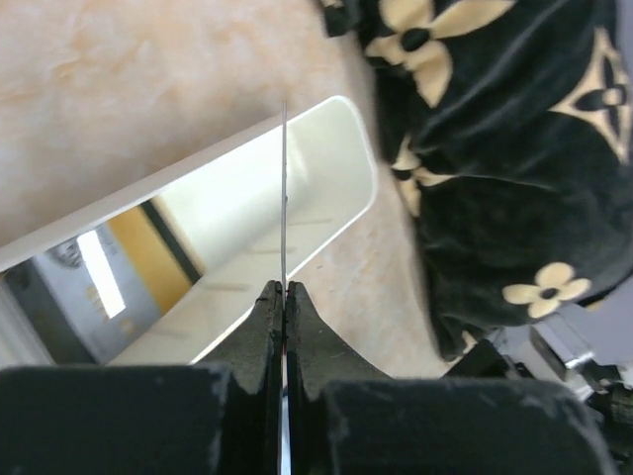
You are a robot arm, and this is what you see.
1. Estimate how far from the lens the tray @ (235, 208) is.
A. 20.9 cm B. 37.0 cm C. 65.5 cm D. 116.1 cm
B.
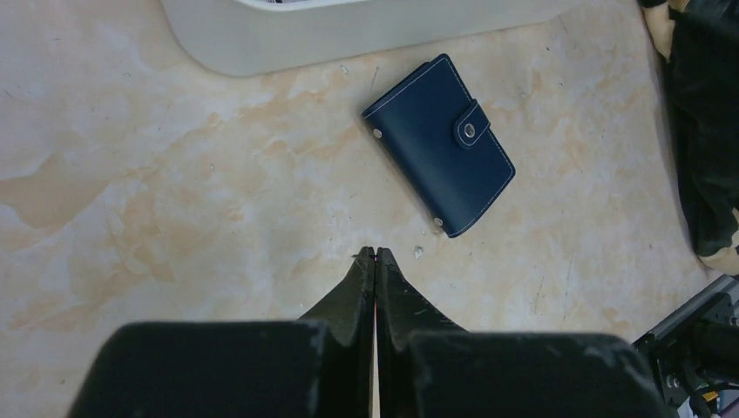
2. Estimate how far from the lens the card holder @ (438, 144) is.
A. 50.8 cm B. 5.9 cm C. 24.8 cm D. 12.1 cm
C.
